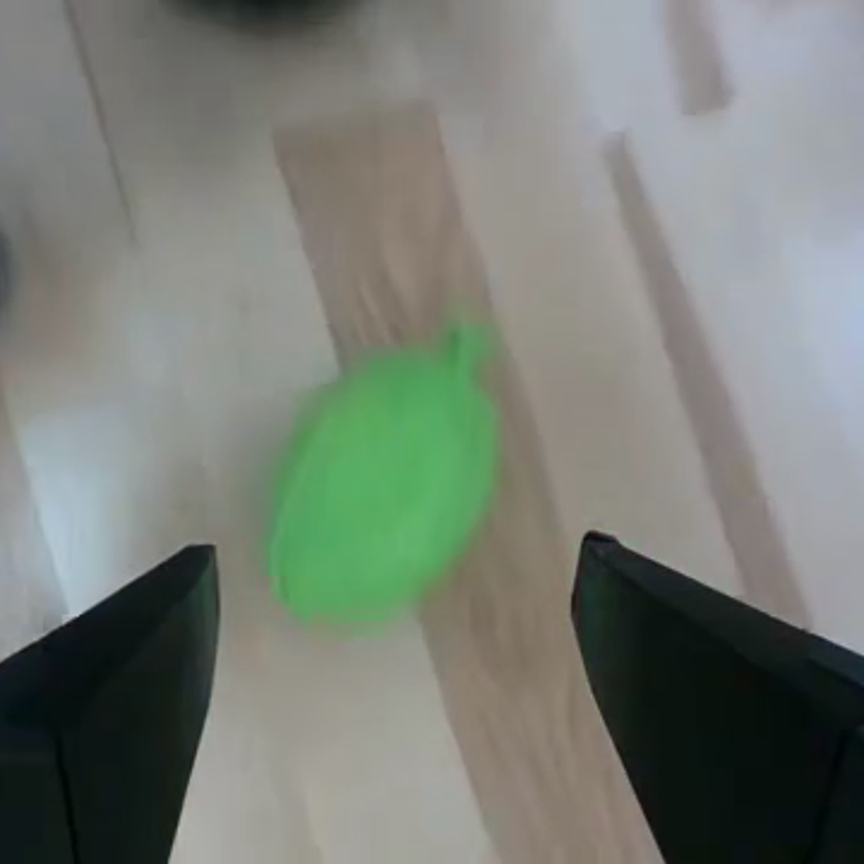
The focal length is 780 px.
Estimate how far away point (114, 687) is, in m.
0.068
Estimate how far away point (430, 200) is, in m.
0.214
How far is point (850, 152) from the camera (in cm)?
22.5
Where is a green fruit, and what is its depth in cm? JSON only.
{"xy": [382, 476], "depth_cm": 16.1}
